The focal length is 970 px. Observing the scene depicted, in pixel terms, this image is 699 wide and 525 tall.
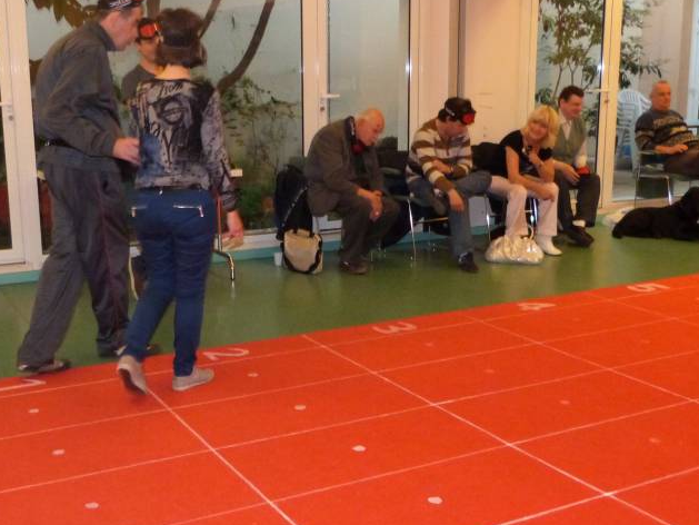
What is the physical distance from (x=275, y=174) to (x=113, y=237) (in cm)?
352

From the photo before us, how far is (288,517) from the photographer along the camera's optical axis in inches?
120

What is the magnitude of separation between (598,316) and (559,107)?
10.4 feet

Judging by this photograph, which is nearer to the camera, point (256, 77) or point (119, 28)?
point (119, 28)

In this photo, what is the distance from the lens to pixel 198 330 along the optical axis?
13.8 ft

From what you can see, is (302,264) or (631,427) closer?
(631,427)

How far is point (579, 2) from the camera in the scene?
29.9 ft

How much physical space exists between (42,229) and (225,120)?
174 cm

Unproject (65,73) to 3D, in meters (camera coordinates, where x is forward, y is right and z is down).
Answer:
(4.22, -1.25, -0.83)

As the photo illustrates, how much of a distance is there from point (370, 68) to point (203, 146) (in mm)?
4377

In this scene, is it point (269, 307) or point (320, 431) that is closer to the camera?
point (320, 431)

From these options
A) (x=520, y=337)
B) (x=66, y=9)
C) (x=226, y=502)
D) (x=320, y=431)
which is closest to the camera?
(x=226, y=502)

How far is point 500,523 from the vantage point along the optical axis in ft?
9.92

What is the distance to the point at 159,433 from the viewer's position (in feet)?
12.3

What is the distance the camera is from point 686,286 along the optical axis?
6498mm

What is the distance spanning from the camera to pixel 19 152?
21.8 ft

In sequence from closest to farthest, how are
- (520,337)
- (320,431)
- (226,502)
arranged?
(226,502) → (320,431) → (520,337)

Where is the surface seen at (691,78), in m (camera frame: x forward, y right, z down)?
(11.27, 3.94, -2.11)

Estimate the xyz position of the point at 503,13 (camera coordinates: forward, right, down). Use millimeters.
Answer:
(8491, 1342, -2161)

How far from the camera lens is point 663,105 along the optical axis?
9.03 meters

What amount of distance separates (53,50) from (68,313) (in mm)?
1205

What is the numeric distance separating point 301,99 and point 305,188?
1107mm

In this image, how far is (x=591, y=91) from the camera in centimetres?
930
